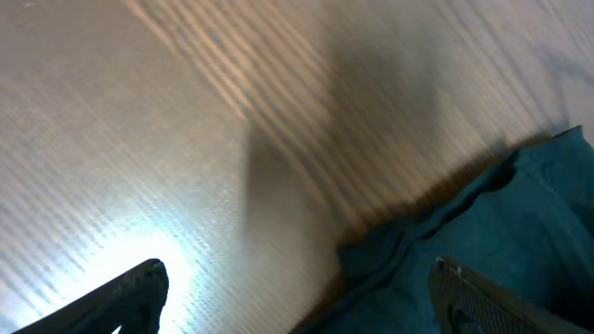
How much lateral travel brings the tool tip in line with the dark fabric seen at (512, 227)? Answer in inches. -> 6.9 in right
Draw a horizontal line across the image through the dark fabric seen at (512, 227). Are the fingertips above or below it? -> below
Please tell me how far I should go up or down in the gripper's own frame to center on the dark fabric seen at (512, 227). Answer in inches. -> 3.1 in down
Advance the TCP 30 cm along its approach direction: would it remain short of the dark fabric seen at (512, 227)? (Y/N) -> N
